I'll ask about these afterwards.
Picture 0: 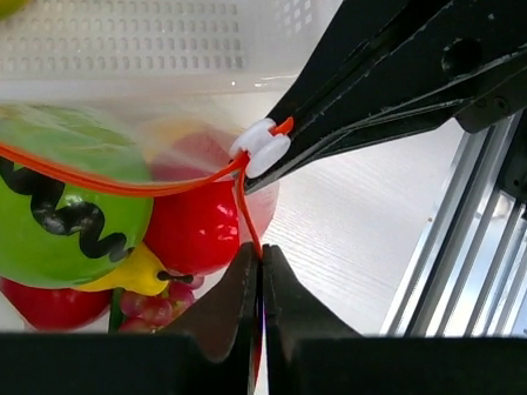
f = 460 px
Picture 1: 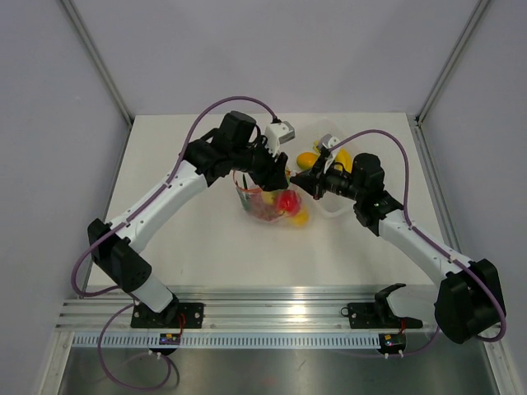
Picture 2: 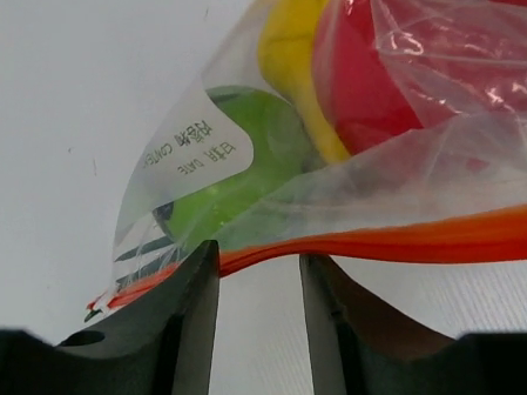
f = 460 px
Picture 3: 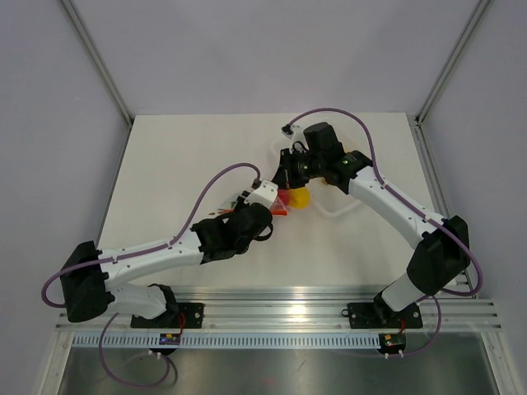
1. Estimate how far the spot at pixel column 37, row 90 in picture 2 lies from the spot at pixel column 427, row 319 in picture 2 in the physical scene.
My estimate is 378 mm.
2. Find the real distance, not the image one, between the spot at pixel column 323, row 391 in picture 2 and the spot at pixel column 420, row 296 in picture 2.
About 190 mm, straight-line.
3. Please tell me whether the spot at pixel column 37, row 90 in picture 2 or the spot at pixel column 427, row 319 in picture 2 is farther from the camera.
The spot at pixel column 37, row 90 in picture 2, by depth.
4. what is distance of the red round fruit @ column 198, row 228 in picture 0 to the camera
Close to 239 mm.
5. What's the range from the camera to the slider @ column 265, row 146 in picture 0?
Close to 129 mm.
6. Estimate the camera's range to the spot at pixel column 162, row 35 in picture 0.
It's roughly 387 mm from the lens.
